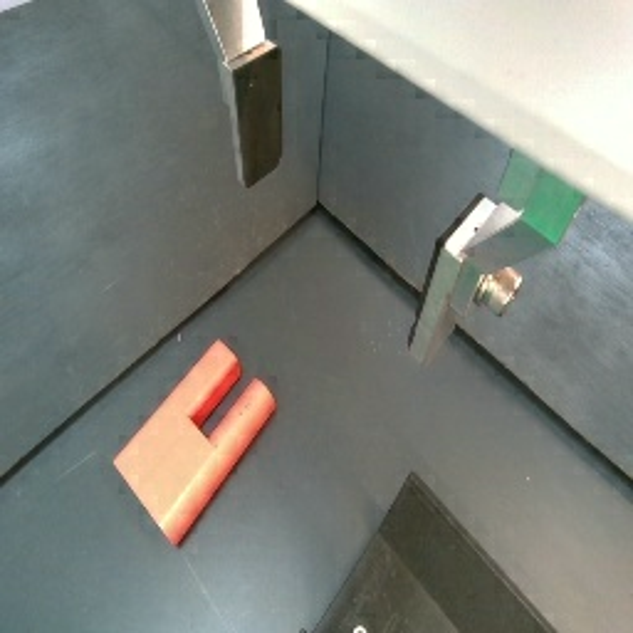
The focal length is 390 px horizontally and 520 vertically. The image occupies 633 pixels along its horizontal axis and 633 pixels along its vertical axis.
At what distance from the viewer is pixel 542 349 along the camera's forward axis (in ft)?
0.993

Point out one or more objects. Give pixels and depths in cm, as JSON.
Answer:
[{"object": "fixture", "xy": [458, 584], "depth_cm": 23.3}]

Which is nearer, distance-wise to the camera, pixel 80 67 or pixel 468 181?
pixel 80 67

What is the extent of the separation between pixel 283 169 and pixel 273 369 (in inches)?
6.09

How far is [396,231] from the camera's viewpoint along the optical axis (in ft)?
1.195

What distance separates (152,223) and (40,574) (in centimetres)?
20.5

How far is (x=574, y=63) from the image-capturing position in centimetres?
5.8

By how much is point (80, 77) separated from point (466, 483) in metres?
0.369

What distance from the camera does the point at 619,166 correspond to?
0.057 m

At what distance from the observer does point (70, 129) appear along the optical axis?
0.952ft

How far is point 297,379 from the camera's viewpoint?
1.057 ft

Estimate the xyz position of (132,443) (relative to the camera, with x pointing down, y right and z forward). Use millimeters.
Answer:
(66, -125, 271)

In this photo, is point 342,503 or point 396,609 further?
point 342,503

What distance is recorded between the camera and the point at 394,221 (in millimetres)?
365

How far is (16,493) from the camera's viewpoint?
278mm

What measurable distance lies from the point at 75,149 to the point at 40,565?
224mm

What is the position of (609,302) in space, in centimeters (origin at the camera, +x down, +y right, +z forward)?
(-0.9, 22.1, 28.2)

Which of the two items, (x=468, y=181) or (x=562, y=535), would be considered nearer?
(x=562, y=535)
